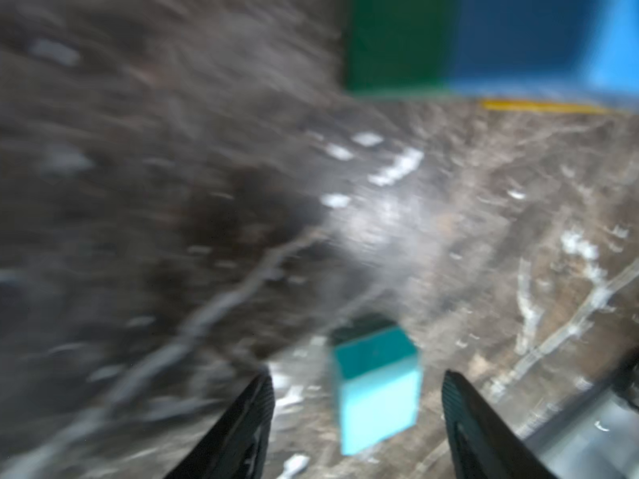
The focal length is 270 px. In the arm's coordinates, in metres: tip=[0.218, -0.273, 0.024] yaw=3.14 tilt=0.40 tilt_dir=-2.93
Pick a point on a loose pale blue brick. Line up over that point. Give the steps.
Loose pale blue brick: pixel (376, 390)
Spot straight below the gripper: (353, 384)
Offset right in the image ≈ 0.005 m
Offset up in the image ≈ 0.002 m
Image right, in the arm's axes = (cos(yaw), sin(yaw)) = (cos(3.14), sin(3.14)) = (-1.000, 0.002)
Image up, in the arm's axes = (-sin(yaw), cos(yaw)) = (-0.002, -1.000)
Move = offset right × image right + offset up × image up = 0.005 × (-1.000, 0.002) + 0.002 × (-0.002, -1.000) = (-0.005, -0.002) m
Goal = tip + move = (0.218, -0.273) + (-0.005, -0.002) = (0.213, -0.275) m
Distance to move = √((-0.005)² + (-0.002)²) = 0.005 m
Lined up to begin with (within 0.02 m)? 0.005 < 0.02, so yes
